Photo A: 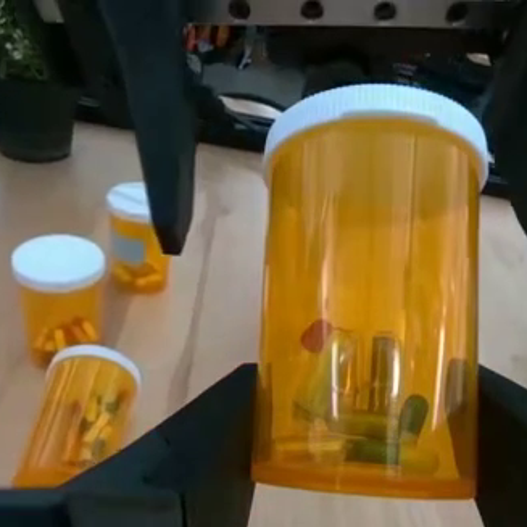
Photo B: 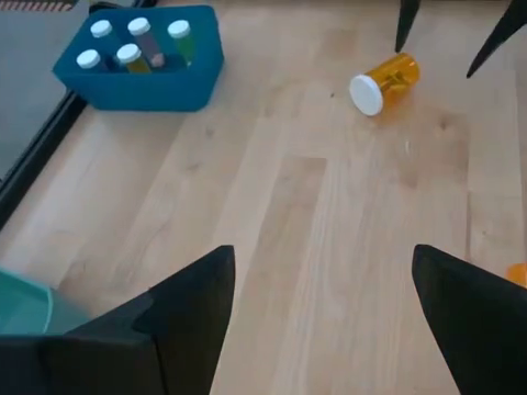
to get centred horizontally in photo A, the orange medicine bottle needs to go left.
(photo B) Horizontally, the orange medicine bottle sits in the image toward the right.
